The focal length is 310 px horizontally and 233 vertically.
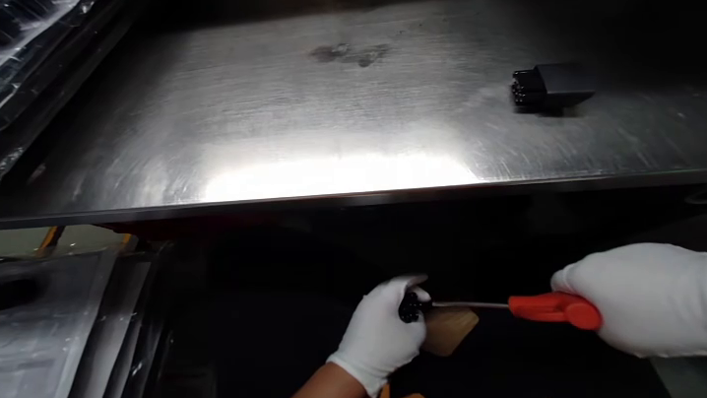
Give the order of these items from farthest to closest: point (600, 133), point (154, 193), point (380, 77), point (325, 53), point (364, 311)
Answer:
point (364, 311), point (325, 53), point (380, 77), point (154, 193), point (600, 133)

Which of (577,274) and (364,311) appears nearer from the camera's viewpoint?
(577,274)

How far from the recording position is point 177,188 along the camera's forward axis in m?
0.268

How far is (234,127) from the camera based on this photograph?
0.292 meters

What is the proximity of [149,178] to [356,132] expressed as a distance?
0.631ft

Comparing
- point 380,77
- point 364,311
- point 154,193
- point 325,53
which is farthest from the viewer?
point 364,311

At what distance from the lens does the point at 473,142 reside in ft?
0.825

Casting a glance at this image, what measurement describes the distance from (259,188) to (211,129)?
108mm

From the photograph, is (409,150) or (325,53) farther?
(325,53)

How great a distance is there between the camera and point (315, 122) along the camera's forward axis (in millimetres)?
281

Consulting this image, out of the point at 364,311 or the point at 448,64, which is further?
the point at 364,311

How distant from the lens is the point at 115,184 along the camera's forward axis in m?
0.279

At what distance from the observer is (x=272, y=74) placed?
32.3 centimetres

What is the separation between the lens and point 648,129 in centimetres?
24.1

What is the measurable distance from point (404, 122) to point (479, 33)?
0.634 ft

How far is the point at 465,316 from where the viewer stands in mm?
493

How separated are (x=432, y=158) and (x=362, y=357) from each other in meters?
0.265

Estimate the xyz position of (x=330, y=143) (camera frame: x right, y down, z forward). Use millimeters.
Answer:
(-20, -66, 268)

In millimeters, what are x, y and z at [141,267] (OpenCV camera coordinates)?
(-336, 136, 532)

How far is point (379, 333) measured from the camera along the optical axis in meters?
0.366

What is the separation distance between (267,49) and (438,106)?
24.3cm

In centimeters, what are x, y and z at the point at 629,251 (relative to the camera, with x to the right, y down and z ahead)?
(20.1, 4.7, 25.0)

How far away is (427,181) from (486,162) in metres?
0.051
